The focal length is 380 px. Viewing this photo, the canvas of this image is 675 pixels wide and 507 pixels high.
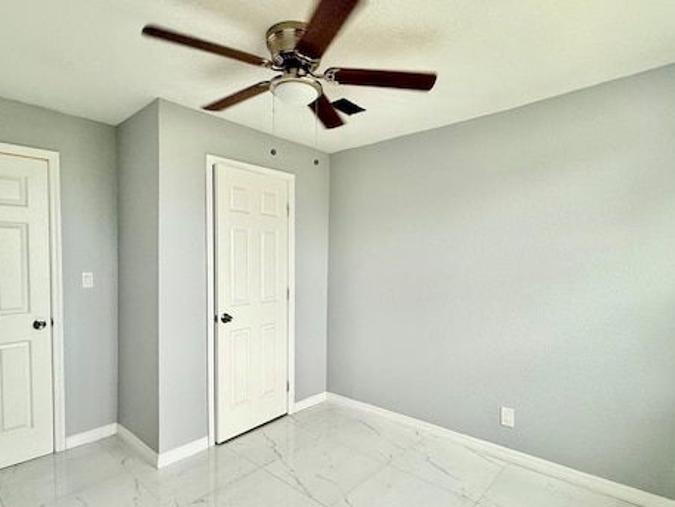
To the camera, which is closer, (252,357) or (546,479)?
(546,479)

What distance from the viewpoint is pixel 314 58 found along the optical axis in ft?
4.88

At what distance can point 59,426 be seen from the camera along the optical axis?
2.53 metres

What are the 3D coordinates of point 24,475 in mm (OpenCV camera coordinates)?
(-1931, 1370, 2231)

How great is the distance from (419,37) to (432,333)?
1961 millimetres

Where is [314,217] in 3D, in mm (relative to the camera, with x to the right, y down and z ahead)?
(-212, -322, 3469)

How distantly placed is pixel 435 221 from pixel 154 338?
214cm

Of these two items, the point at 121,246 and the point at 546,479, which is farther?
the point at 121,246

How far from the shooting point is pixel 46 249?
2.52 m

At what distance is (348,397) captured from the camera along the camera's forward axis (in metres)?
3.37

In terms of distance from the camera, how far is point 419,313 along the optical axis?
2.93 metres

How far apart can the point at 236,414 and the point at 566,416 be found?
221 cm

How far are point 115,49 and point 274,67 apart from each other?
902mm

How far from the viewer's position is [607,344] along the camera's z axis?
2125 mm

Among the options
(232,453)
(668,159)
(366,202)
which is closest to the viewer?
(668,159)

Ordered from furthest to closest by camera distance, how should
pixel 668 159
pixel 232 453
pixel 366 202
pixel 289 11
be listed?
1. pixel 366 202
2. pixel 232 453
3. pixel 668 159
4. pixel 289 11

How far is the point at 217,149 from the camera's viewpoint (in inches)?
107

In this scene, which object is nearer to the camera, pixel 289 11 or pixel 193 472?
pixel 289 11

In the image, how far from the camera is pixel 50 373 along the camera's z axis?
8.25 feet

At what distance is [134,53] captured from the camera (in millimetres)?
1910

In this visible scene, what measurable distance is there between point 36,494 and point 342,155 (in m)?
3.21

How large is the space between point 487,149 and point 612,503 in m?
2.22

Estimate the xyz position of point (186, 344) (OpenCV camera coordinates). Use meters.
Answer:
(-1.03, 0.62, 2.52)
